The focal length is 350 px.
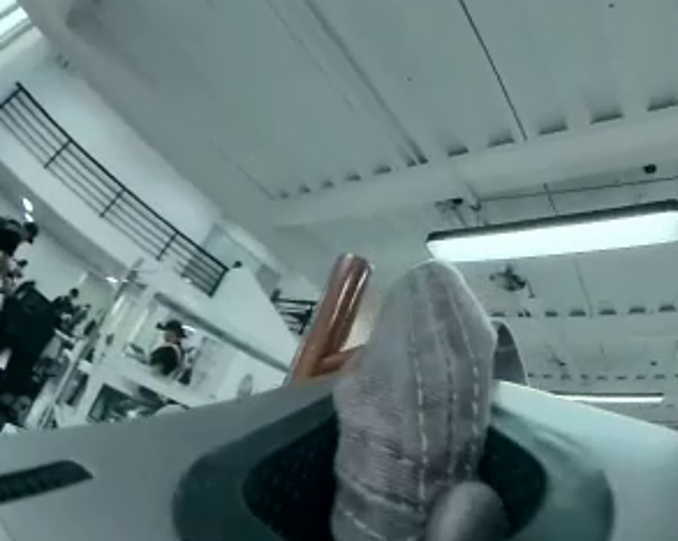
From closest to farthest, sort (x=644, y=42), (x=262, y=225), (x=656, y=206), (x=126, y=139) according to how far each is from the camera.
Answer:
1. (x=644, y=42)
2. (x=656, y=206)
3. (x=262, y=225)
4. (x=126, y=139)

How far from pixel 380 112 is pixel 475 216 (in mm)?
836

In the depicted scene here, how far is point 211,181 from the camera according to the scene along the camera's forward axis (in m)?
2.43

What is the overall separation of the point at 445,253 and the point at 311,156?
987mm

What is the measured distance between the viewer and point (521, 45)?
93.2 centimetres

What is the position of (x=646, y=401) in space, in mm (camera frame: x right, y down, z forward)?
(2893, 1476, 2638)

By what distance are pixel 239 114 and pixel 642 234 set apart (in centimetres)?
217.3

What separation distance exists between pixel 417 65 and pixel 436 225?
1115 mm

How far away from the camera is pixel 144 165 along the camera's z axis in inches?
239.61

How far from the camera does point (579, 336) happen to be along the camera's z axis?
2690 mm

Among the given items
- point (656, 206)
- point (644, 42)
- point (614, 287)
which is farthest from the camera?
point (614, 287)

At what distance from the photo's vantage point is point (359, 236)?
2672 millimetres

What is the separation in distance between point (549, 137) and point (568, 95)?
8.10 inches

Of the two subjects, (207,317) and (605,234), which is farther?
(207,317)

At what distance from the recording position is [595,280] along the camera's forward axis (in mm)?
1960

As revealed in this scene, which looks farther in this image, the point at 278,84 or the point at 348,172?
the point at 348,172

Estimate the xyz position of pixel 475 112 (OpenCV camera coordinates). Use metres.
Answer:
(0.564, -0.656, 1.278)

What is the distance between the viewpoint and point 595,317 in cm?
234.8

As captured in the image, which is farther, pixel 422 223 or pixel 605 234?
pixel 422 223

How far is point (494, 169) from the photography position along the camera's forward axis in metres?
1.36

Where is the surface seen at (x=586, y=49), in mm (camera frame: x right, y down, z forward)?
(828, -726, 830)

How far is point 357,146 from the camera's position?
1787 mm

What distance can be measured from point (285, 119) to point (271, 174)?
627 mm
